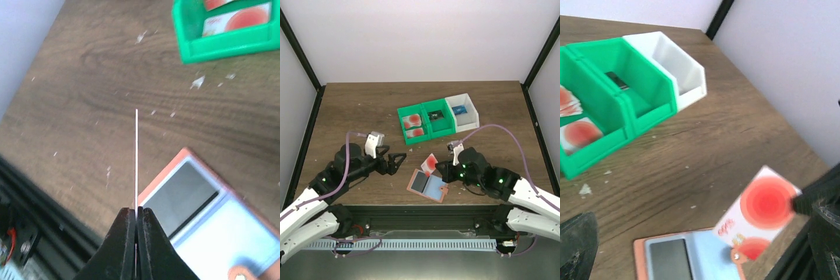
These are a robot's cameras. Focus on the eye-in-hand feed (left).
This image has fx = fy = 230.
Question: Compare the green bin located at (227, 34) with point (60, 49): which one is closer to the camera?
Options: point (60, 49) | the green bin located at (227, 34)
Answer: the green bin located at (227, 34)

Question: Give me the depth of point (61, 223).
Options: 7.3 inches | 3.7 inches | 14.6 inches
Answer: 14.6 inches

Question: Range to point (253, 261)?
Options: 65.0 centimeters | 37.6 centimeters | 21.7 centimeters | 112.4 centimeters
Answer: 21.7 centimeters

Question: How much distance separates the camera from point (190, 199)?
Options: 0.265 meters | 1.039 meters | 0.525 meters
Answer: 0.265 meters

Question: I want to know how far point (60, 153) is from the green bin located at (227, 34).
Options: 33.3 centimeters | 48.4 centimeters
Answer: 33.3 centimeters

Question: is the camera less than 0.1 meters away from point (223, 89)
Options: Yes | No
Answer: No

